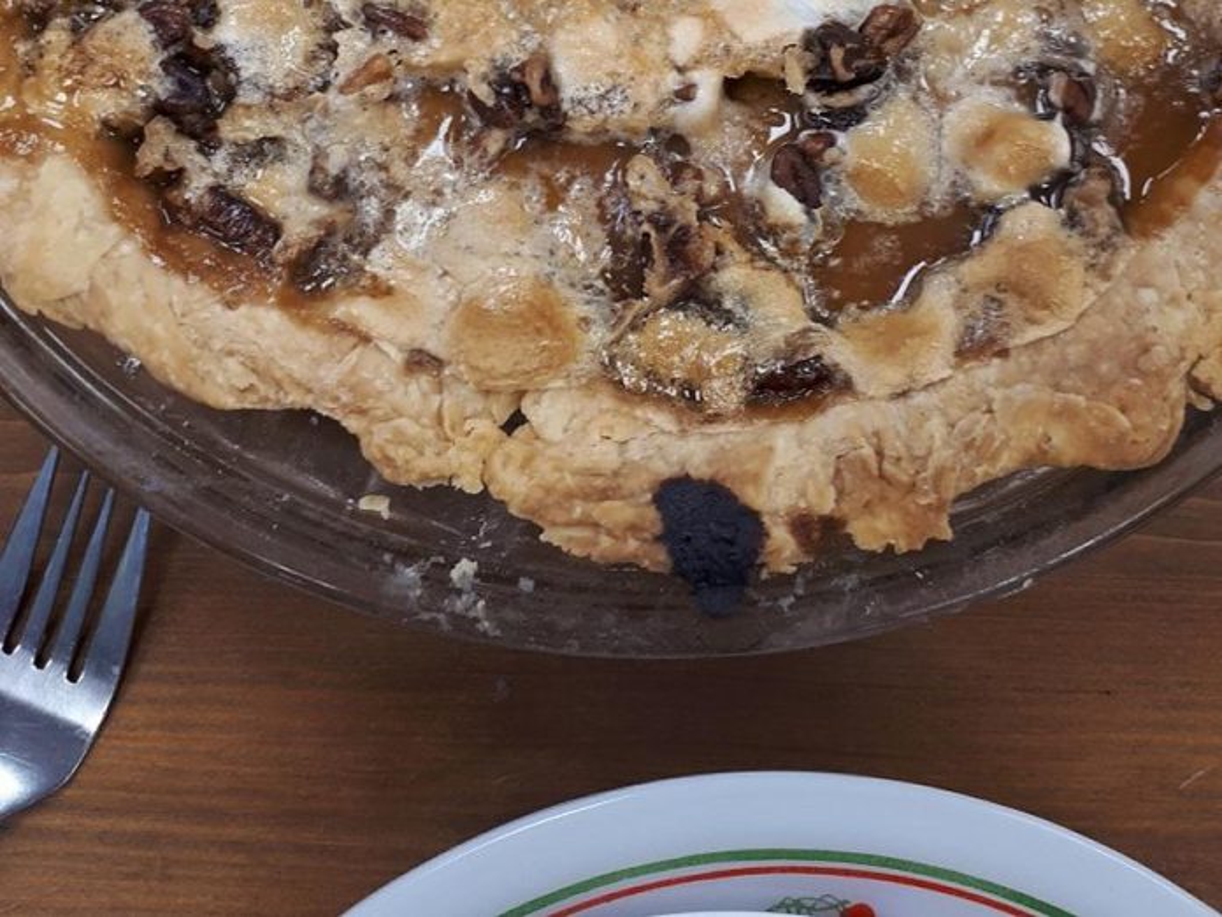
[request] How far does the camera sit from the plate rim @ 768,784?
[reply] It's roughly 30.2 centimetres from the lens.
